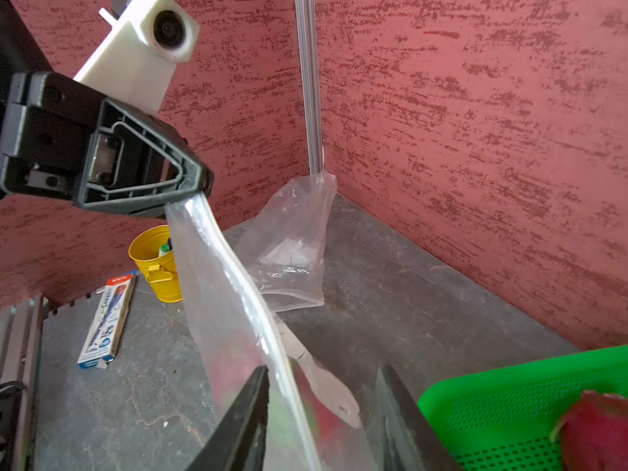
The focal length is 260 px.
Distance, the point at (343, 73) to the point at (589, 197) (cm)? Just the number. 50.8
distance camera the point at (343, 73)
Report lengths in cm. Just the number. 61.2
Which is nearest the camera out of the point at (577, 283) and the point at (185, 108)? point at (577, 283)
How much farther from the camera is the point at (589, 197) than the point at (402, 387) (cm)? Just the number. 25.0
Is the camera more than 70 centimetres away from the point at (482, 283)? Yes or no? no
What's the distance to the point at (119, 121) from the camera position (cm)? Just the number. 16.1
